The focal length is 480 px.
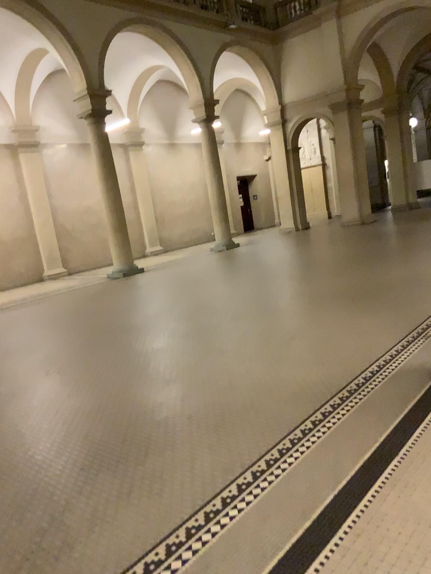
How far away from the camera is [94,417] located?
11.9 feet

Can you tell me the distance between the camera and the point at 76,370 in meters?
4.88

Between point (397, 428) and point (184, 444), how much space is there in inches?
50.0

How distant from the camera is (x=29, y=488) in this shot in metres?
2.75

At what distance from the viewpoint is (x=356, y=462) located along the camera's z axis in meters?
2.47

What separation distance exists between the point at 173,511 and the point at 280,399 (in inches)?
51.8

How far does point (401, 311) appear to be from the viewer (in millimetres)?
4914

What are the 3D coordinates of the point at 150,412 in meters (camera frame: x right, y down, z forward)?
(-0.48, 0.98, 3.55)

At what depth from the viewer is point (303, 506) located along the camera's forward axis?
2182mm

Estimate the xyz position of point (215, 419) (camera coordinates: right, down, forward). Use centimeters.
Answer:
(1, 94, 325)

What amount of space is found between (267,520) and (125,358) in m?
3.09

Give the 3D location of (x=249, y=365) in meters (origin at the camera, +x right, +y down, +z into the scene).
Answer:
(0.31, 0.75, 4.22)

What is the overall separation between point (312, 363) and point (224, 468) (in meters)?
1.66

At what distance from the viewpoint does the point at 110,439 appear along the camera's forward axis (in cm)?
322

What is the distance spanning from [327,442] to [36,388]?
295 centimetres

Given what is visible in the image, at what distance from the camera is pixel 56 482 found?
278 cm

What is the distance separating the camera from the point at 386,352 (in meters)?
3.92

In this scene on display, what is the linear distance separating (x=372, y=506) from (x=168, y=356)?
297 cm
